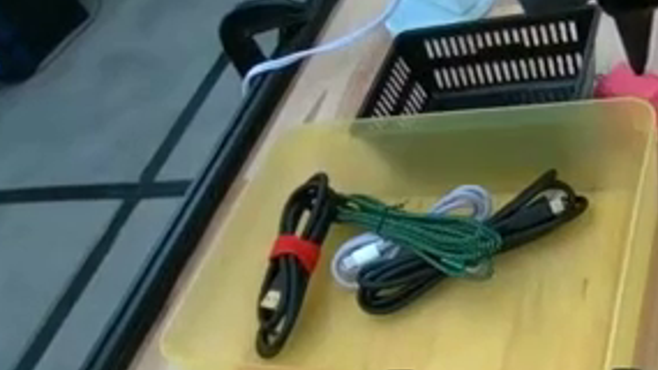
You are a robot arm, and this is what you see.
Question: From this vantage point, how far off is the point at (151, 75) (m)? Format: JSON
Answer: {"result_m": 2.84}

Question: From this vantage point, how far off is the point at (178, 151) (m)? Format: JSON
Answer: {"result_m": 2.38}

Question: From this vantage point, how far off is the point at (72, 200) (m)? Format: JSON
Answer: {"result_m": 2.45}

